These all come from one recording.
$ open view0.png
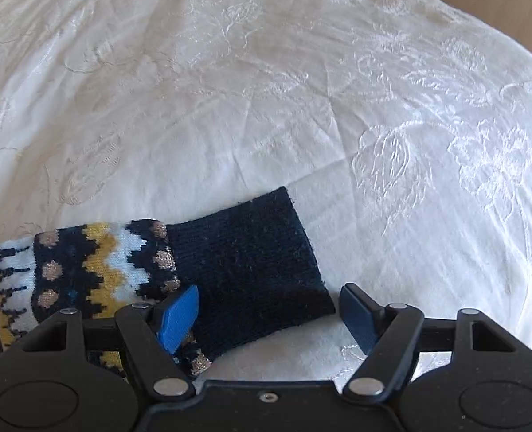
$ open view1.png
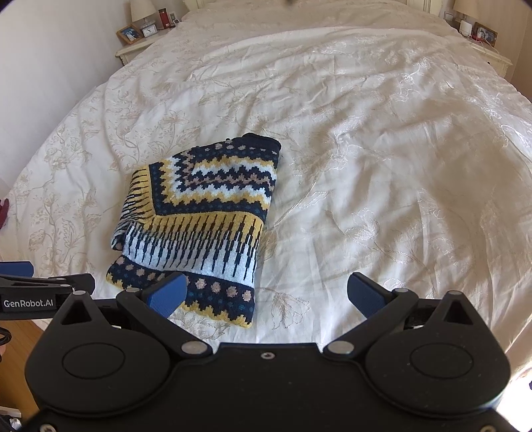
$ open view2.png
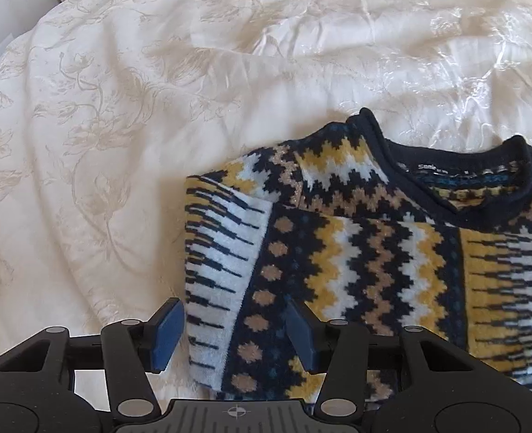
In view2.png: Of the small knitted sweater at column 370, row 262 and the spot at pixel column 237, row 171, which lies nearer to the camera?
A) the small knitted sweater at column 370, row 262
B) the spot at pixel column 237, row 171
A

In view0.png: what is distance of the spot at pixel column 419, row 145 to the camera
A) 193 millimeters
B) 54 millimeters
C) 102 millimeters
A

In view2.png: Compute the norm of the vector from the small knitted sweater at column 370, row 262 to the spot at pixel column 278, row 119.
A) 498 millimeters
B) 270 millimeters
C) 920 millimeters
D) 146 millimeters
D

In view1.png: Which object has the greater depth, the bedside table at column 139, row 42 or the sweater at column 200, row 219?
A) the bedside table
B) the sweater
A

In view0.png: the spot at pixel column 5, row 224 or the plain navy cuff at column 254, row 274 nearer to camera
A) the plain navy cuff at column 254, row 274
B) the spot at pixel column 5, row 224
A

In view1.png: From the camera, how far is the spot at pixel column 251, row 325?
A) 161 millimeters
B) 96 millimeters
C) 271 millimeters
C

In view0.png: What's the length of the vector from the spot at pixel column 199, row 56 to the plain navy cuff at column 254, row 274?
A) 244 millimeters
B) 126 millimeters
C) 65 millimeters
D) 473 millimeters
A

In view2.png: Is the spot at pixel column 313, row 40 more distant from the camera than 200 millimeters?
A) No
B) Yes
B

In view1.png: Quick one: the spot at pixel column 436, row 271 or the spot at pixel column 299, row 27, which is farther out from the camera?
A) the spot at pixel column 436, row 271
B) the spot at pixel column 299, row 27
B

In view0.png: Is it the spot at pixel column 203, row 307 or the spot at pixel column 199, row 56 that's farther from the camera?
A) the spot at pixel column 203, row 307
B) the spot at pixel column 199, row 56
B

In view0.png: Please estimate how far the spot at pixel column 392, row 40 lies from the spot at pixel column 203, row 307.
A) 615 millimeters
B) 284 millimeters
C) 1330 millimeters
B

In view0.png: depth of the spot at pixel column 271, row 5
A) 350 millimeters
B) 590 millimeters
A

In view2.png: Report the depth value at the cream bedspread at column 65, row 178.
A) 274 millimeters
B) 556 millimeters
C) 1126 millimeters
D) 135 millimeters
A

